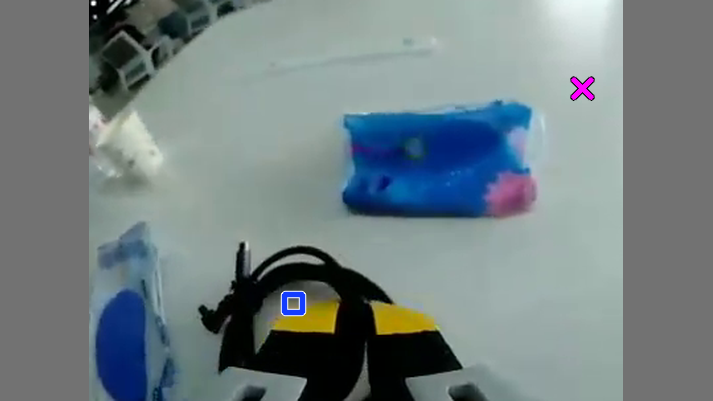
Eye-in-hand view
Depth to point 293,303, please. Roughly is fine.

About 6 inches

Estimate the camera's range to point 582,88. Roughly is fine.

About 8 inches

